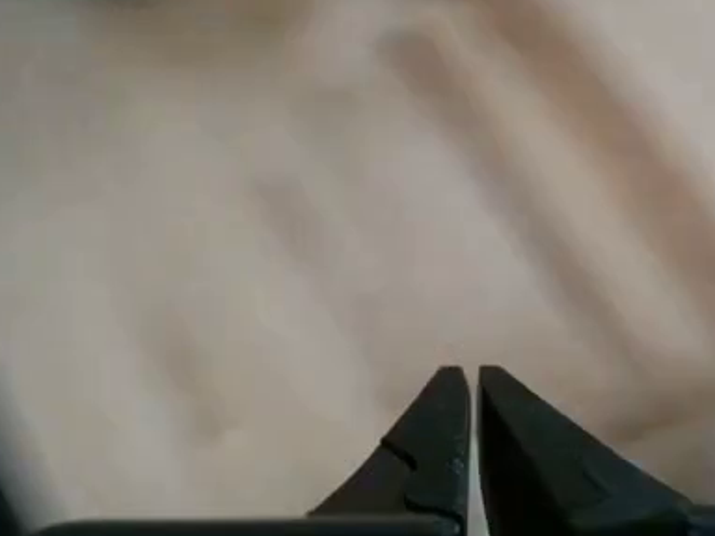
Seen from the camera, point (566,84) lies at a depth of 302 millimeters.
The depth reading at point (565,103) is 301 millimeters.
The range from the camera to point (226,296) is 338 millimeters.
